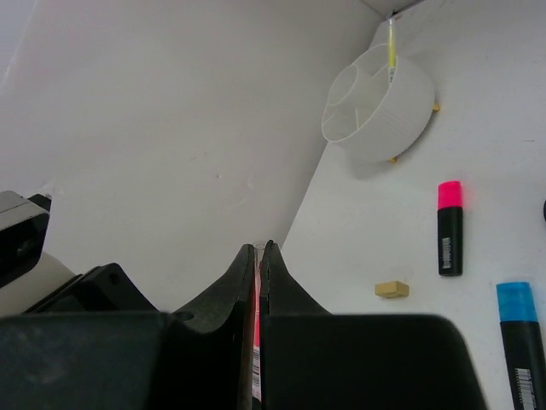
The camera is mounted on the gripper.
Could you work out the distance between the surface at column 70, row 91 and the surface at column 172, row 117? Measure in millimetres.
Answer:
168 mm.
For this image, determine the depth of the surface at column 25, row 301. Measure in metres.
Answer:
0.17 m.
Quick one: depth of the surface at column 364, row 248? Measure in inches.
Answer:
19 in.
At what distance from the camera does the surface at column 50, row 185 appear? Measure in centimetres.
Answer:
57 cm.
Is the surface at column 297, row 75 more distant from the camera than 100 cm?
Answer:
No.
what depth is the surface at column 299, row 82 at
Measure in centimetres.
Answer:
68 cm.
